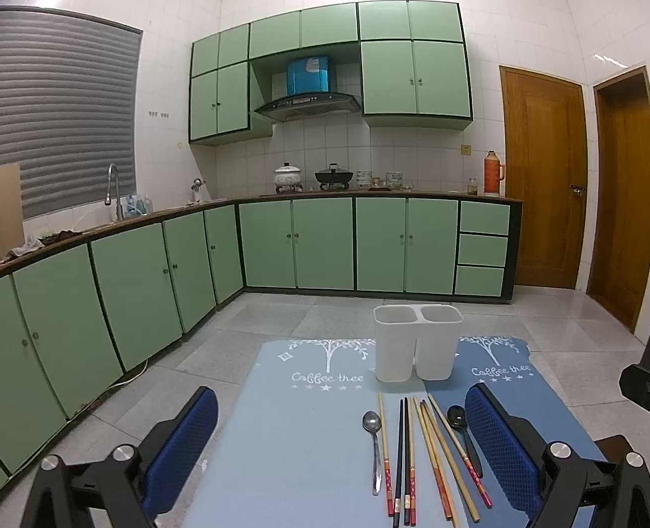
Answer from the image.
Operator: Would you say pixel column 483, row 263 or pixel column 408, row 153 is farther from the camera?
Robot: pixel column 408, row 153
Operator: What depth does the camera see pixel column 292, row 131 at, in m? Round it.
Robot: 2.6 m
Operator: Calculate the distance from pixel column 483, row 263 to pixel column 408, row 153. Report lengths in m. Round it.
Robot: 1.1 m
Operator: Need the closer of pixel column 219, row 168 and pixel column 368, row 278 to the camera.
Robot: pixel column 368, row 278
Operator: For the log: distance between pixel column 530, row 160 and pixel column 219, row 168, in m? Round it.
Robot: 2.9 m
